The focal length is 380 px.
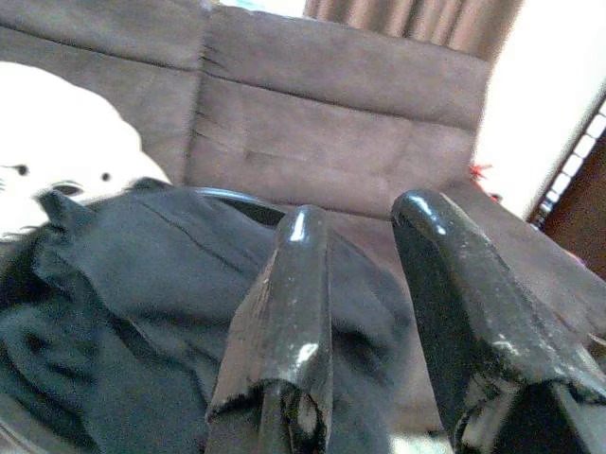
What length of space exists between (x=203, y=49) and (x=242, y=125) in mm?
211

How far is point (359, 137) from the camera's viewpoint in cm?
105.8

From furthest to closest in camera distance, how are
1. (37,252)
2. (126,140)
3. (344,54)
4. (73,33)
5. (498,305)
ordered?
(344,54)
(73,33)
(126,140)
(37,252)
(498,305)

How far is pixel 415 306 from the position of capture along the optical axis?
91 mm

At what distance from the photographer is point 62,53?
0.88 m

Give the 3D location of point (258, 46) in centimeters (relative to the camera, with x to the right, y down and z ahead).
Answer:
(-12.1, -43.7, 97.8)

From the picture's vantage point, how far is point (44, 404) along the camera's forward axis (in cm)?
17.7

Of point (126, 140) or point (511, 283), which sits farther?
point (126, 140)

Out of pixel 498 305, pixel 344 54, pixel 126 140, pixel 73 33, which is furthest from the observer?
pixel 344 54

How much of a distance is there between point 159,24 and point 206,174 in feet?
1.22

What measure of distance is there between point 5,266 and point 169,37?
850mm

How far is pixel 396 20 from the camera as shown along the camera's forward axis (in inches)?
48.09

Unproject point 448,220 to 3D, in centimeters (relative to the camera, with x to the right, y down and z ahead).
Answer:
(2.9, 0.0, 7.9)

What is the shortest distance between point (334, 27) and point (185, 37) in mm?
384

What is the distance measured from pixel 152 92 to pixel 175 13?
197mm

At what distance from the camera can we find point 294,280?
6.8cm

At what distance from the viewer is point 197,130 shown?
0.97m

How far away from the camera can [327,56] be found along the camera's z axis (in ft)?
3.32

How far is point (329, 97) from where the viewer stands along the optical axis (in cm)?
103.5

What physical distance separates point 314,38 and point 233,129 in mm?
319

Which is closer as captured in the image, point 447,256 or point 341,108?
point 447,256

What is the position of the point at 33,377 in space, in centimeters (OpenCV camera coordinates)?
(-13.0, 7.6, 18.2)

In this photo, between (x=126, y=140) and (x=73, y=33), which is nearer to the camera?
(x=126, y=140)
